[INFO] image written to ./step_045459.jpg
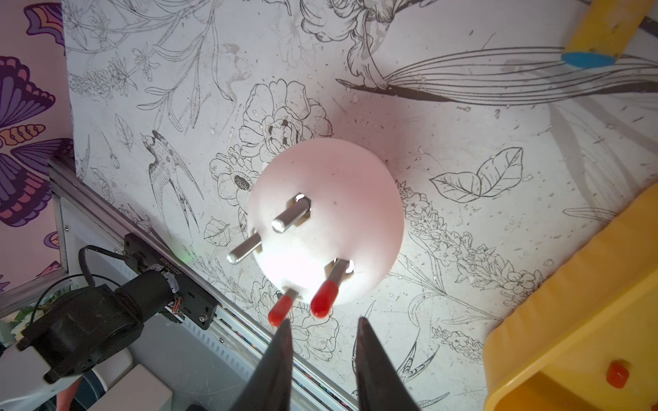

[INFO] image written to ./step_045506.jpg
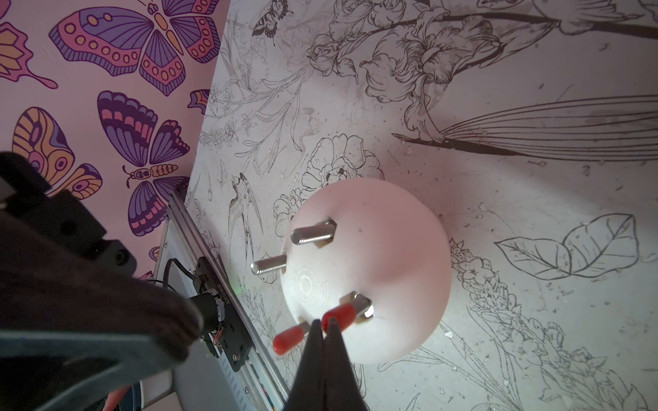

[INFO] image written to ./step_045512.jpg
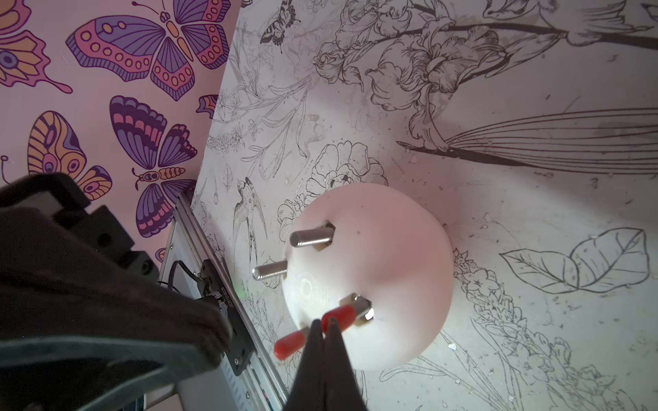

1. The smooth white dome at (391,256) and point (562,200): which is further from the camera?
Point (562,200).
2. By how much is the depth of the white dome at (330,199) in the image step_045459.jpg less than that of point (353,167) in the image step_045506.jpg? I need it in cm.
11.8 cm.
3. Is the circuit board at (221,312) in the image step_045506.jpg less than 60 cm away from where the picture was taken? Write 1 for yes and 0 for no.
1
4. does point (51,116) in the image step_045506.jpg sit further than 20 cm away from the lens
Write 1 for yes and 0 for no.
1
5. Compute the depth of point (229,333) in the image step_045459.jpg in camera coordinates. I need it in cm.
~38.8 cm.
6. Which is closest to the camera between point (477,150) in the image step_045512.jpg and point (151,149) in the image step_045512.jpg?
Point (477,150) in the image step_045512.jpg.
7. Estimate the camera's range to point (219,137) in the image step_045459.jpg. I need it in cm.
~27.4 cm.
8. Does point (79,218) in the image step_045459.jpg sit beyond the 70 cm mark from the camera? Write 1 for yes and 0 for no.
0
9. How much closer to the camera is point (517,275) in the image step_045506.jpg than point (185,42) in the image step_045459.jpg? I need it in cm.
9.0 cm.
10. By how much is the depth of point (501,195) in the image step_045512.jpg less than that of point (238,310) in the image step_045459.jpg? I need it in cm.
19.5 cm.
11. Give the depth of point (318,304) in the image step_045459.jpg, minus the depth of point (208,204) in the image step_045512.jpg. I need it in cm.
-37.6 cm.
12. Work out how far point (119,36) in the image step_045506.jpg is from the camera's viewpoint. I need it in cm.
~38.4 cm.
